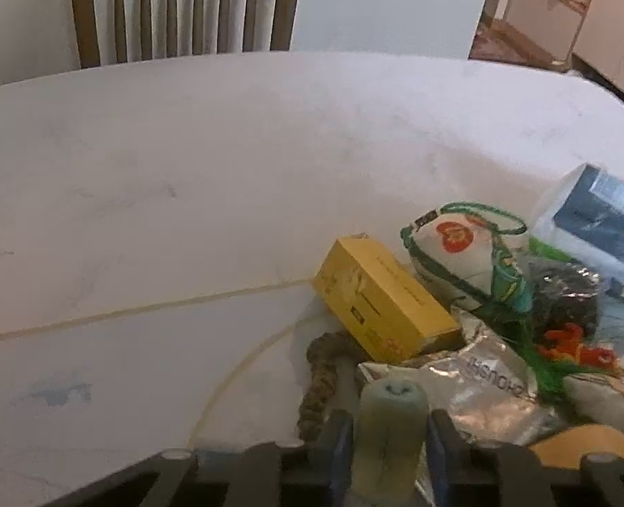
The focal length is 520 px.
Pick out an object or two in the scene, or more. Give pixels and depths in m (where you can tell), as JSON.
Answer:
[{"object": "pale green squishy tube", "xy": [389, 438], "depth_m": 0.127}, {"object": "white marble-look bench", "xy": [127, 188], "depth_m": 0.322}, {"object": "crinkly foil packet", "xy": [488, 383]}, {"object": "yellow box", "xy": [384, 299]}]

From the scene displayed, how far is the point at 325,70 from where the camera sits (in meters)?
0.467

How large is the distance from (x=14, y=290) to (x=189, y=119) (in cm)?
19.1

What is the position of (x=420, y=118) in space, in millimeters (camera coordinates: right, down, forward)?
(90, -116, 425)

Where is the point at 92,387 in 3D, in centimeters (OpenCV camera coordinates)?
(-10.7, 6.1, 22.6)

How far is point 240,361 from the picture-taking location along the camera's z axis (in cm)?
24.8

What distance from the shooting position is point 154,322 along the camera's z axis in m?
0.255

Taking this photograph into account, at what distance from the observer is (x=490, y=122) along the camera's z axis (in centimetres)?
44.0

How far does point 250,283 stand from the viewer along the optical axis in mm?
284

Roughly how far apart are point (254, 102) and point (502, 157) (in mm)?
210

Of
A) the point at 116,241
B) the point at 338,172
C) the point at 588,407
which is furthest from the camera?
the point at 338,172

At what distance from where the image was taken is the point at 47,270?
27.0 cm

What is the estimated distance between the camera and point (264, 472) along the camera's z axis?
8.6 centimetres

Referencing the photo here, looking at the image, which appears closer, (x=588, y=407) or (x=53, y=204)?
(x=588, y=407)

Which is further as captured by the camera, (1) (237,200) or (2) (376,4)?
(2) (376,4)

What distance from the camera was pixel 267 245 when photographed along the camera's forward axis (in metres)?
0.305

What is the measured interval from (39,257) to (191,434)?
0.144 metres

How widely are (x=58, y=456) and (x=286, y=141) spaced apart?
0.263m
